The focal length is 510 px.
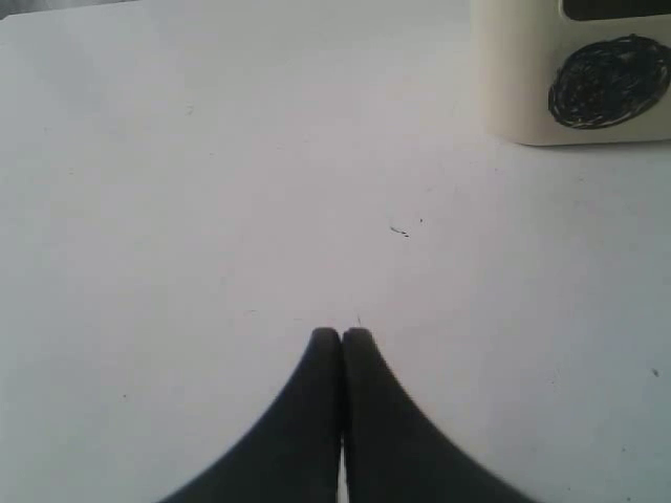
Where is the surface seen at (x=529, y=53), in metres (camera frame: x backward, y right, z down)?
(-0.303, 0.114, -0.102)

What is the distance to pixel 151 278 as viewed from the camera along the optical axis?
32.3cm

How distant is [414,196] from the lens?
0.345 m

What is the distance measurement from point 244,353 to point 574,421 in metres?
0.158

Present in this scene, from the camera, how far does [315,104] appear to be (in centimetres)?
43.6

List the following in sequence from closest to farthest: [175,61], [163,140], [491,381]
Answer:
[491,381] < [163,140] < [175,61]

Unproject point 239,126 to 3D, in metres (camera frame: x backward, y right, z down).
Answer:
(-0.429, -0.078, -0.085)

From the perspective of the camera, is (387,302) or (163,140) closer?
(387,302)

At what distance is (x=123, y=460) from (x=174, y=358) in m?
0.054

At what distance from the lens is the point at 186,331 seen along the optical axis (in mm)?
288

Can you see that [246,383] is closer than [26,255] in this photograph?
Yes

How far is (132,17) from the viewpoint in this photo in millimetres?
604

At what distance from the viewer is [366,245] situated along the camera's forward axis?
0.318m

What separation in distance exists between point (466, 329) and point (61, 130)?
389mm

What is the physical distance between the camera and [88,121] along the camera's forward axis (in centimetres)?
46.4

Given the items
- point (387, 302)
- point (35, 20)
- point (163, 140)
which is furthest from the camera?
point (35, 20)

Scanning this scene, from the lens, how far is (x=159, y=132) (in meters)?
0.438

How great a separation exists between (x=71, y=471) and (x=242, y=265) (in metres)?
0.136

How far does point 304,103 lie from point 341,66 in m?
0.059

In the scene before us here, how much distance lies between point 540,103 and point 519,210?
68 millimetres

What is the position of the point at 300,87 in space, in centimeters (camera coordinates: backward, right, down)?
(-45.6, -3.0, -12.4)

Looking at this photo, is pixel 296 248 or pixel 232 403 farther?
pixel 296 248

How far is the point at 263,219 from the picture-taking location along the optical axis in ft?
1.143
